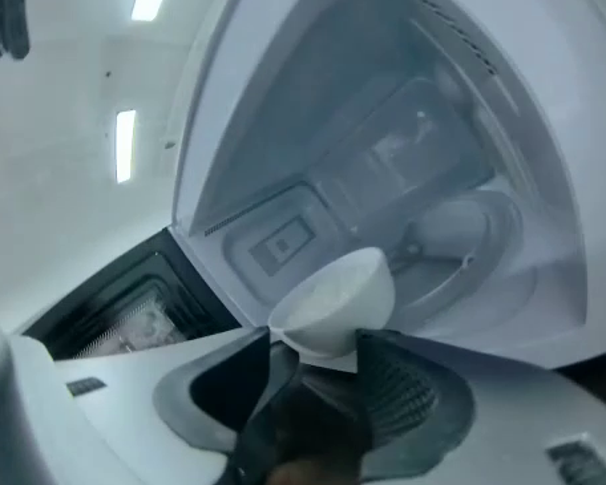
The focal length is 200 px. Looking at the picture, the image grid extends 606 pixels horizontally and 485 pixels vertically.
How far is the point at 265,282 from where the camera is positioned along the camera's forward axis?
0.949 ft

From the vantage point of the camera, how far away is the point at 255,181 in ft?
0.72

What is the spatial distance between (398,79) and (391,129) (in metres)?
0.08

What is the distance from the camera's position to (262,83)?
81 mm

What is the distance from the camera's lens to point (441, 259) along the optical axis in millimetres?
157

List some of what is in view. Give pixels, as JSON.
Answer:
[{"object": "white bowl", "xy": [335, 294]}]

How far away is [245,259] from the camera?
281 millimetres

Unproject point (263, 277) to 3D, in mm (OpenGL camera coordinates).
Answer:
(-58, -51, -294)

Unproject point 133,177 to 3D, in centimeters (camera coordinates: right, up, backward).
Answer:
(-304.9, 112.4, -290.8)

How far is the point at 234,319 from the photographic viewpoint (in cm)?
23.5

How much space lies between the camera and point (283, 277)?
1.034 feet

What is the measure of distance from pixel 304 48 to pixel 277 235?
27.8cm

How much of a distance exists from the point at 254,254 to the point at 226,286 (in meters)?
0.07

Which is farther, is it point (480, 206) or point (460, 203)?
point (460, 203)

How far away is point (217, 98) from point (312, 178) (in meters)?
0.30

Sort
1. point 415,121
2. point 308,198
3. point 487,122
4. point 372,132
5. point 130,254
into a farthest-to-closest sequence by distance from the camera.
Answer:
point 308,198, point 372,132, point 415,121, point 130,254, point 487,122

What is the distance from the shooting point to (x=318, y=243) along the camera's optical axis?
15.10 inches

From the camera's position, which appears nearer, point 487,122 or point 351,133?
point 487,122
